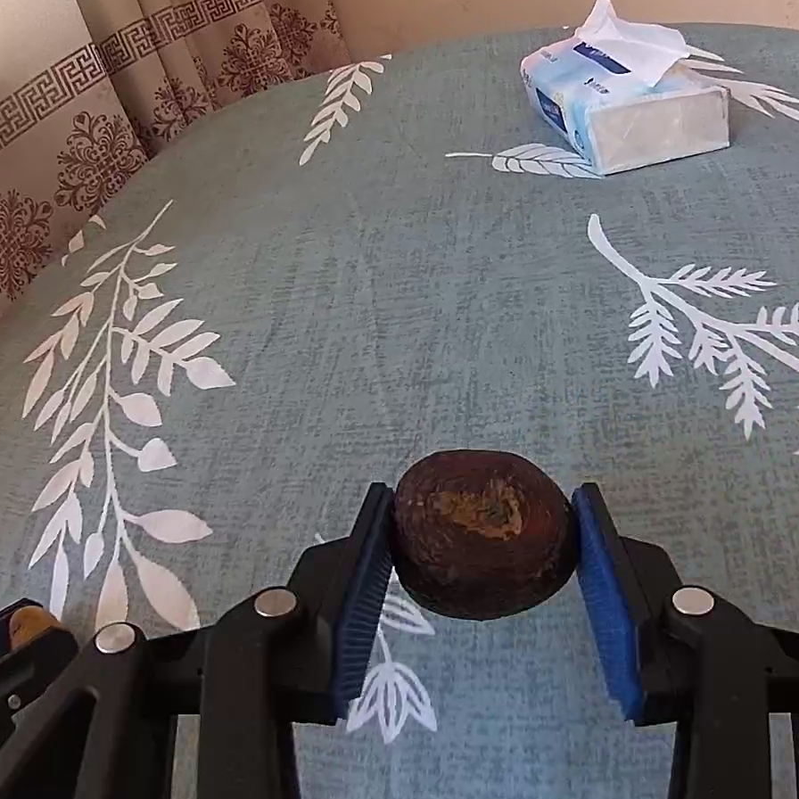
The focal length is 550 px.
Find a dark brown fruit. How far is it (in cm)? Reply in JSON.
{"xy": [487, 544], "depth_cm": 10.2}
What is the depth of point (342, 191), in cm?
34.5
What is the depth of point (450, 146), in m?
0.36
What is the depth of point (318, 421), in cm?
21.8
